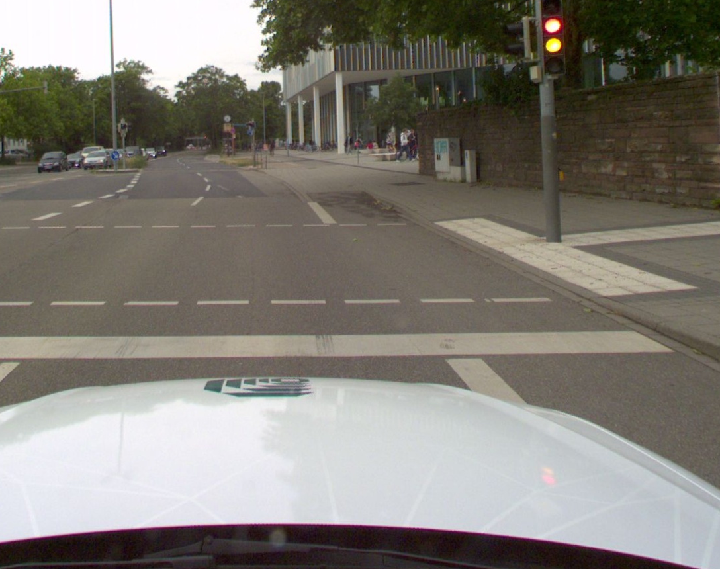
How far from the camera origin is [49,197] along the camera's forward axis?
18.7 metres

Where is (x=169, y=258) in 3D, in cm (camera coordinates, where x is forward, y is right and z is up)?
(834, -254, 30)

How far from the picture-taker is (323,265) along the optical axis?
8.01 m

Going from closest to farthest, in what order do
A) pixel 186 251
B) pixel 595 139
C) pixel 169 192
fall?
pixel 186 251, pixel 595 139, pixel 169 192

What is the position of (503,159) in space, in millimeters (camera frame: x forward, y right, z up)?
(18306, 3823, 3418)

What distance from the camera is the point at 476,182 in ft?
64.1

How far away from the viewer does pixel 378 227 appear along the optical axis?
39.2 ft

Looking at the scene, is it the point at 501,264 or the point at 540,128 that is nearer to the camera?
the point at 501,264

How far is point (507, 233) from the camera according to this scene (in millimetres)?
10558

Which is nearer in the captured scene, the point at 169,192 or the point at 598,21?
the point at 598,21

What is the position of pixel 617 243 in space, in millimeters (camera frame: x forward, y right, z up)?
(9246, 3274, 594)

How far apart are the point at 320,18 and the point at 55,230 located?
33.6ft

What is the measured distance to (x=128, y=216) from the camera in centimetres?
1313

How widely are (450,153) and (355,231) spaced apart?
33.7ft

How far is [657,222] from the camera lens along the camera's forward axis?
10.7 m

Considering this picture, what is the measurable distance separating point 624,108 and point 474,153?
252 inches

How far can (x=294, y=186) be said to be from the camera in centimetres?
2248

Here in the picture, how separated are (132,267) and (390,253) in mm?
3396

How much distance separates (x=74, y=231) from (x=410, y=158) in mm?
26471

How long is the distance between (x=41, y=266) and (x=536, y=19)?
2194 centimetres

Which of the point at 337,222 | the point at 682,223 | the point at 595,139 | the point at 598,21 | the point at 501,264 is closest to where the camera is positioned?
the point at 501,264

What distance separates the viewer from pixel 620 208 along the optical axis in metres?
12.5

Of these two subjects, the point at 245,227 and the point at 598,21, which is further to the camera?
the point at 598,21
